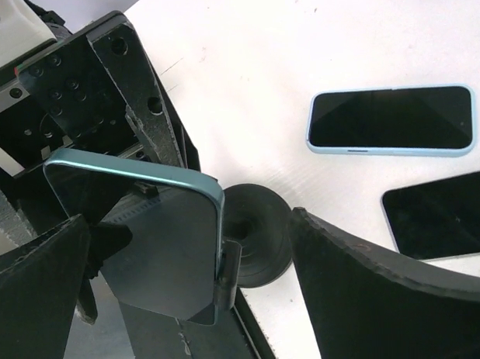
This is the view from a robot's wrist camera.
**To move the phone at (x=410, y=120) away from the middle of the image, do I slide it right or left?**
right

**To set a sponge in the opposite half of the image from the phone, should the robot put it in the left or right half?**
left

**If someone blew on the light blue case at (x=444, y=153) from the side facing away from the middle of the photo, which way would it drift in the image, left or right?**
left

